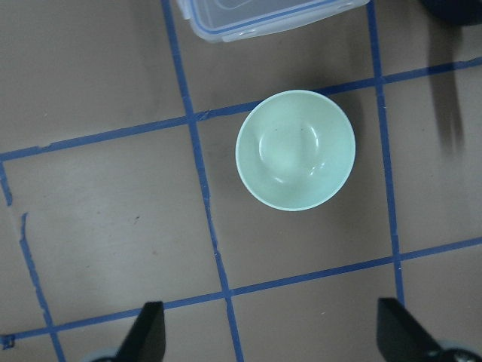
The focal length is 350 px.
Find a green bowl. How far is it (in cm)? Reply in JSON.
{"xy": [295, 143], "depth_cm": 44.4}
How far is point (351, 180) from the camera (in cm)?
46.1
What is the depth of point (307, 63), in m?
0.430
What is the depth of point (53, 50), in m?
0.414
